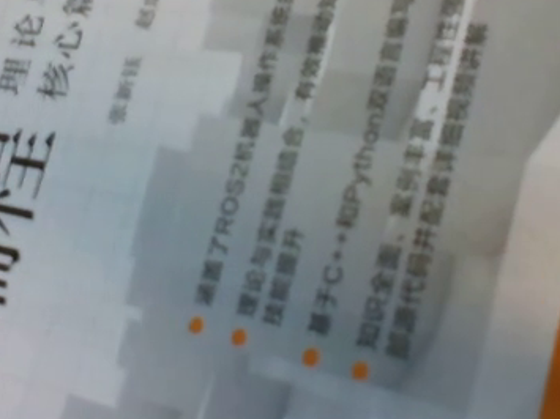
Work out how much farther the spot at pixel [16, 246] lies from the camera than the spot at pixel [327, 330] does. (in cm) Return JSON.
Answer:
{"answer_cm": 3}
Between the book located at [180, 192] and the spot at pixel [40, 194], what's the distance in cm? Return JSON.
Answer:
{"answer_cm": 3}
the depth at the book located at [180, 192] in cm? Return JSON.
Answer:
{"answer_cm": 15}
From this vantage point, how far off is the spot at pixel [229, 192] in cm? Return JSON.
Answer:
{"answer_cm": 15}
Let me know the depth of the spot at pixel [24, 114]. (in cm) Return JSON.
Answer:
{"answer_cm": 17}
For the spot at pixel [40, 194] and the spot at pixel [404, 30], whose distance to the camera is larger? Return JSON.
Answer:
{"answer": "spot at pixel [40, 194]"}
Based on this photo, what's the distance between the spot at pixel [234, 380] and the spot at pixel [404, 30] in cm? Return JSON.
Answer:
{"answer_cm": 6}
Estimate the camera's range to the spot at pixel [234, 380]. (in cm) Return JSON.
Answer:
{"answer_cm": 14}
